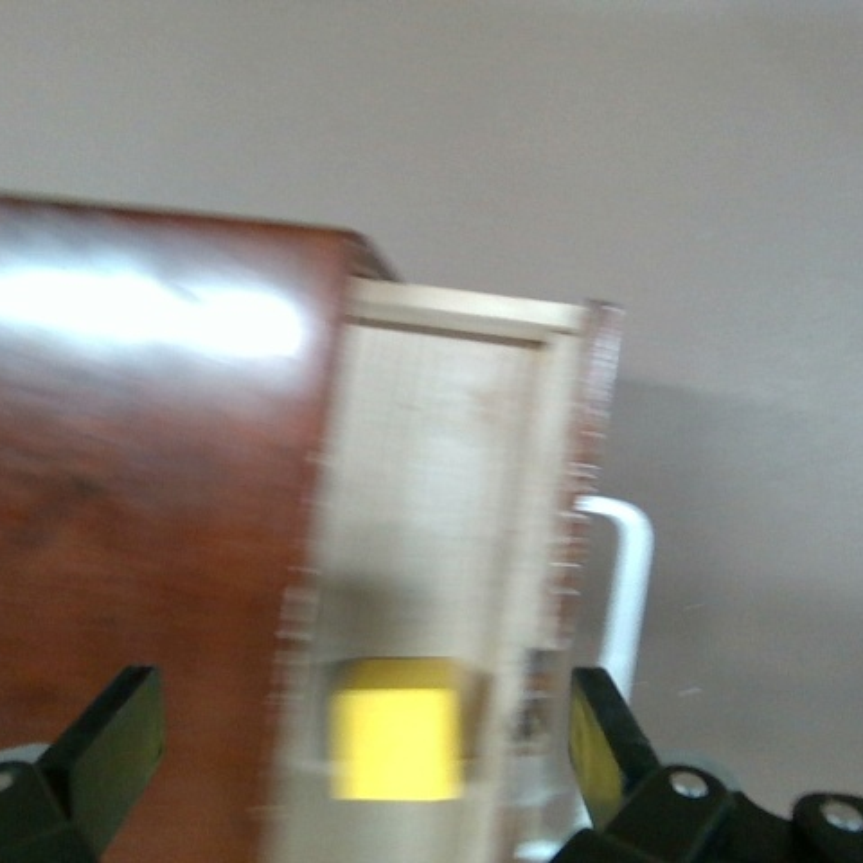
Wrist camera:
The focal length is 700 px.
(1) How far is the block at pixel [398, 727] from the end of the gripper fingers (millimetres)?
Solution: 141 mm
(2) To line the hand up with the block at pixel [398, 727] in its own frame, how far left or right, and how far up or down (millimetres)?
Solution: right 6 mm, then down 70 mm
